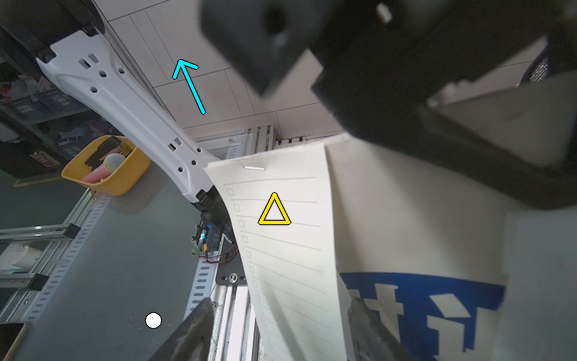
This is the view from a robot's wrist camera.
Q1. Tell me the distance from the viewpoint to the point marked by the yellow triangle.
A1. 11 centimeters.

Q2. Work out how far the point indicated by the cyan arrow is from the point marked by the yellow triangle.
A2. 55 centimeters.

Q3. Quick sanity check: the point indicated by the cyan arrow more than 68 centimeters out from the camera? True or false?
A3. False.

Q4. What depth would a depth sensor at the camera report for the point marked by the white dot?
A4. 36 centimeters.

